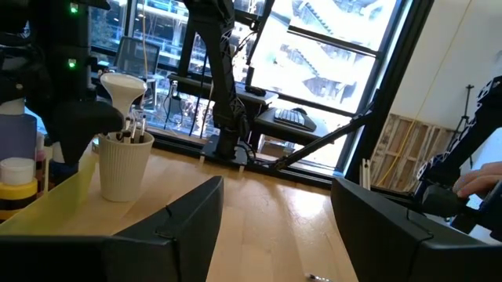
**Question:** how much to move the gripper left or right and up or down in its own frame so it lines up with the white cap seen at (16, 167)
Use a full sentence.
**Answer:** To line the gripper up with the white cap seen at (16, 167) in its own frame, it should move 26.0 cm left and 5.9 cm down.

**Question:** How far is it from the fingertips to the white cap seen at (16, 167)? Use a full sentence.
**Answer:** The separation between the fingertips and the white cap seen at (16, 167) measures 30.3 cm.

